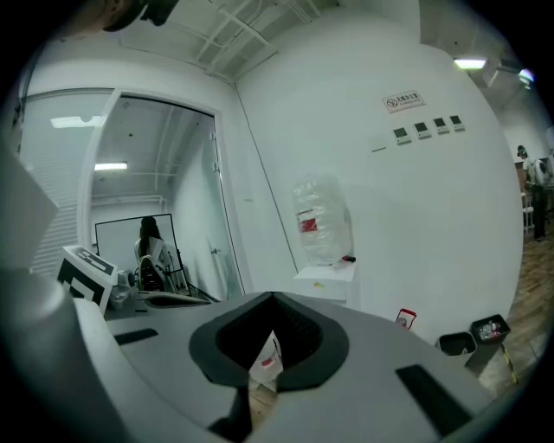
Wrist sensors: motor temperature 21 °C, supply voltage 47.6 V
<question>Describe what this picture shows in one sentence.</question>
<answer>A fisheye view from a robot's gripper shows a white-walled room with a plastic-wrapped item, black bins, and a doorway through which a person with long dark hair is visible.</answer>
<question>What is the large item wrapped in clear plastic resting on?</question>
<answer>It is resting on a white box-shaped stand against the wall.</answer>
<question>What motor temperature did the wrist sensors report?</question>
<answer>The motor temperature was 21 °C.</answer>
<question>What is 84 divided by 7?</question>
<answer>84 divided by 7 is 12.</answer>
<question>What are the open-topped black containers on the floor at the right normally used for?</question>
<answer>Holding trash</answer>
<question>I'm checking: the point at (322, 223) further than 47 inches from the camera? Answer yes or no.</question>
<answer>no</answer>
